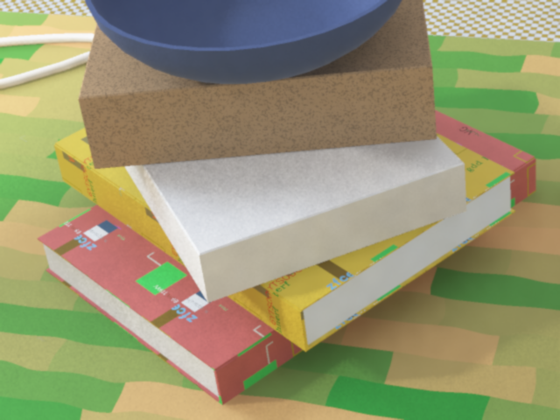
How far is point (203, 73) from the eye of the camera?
2.310ft

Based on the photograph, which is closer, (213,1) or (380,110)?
(380,110)

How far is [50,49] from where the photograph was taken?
108.0 centimetres

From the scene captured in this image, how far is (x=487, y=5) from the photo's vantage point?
2525 millimetres

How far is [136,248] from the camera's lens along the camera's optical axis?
0.822 m

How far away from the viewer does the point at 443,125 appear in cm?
88.9

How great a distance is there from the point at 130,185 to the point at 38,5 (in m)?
1.976

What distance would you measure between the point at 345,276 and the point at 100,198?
0.190 meters

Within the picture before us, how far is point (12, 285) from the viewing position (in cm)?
84.9

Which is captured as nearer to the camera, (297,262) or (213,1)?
(297,262)

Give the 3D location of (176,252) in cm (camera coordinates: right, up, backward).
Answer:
(-5.9, -2.4, -80.4)

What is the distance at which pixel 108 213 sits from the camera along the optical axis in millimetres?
854

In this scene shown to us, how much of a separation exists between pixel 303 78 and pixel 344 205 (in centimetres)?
7.2

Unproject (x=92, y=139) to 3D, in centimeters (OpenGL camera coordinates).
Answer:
(-10.3, 3.8, -77.2)

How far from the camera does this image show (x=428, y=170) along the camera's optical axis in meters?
0.747

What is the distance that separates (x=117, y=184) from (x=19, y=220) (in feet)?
0.345

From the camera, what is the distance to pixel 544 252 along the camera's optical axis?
32.16 inches

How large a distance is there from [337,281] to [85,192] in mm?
207

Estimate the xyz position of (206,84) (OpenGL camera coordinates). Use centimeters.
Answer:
(-3.9, 6.7, -75.2)

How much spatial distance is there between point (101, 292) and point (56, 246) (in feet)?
0.154

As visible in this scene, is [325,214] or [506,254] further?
[506,254]
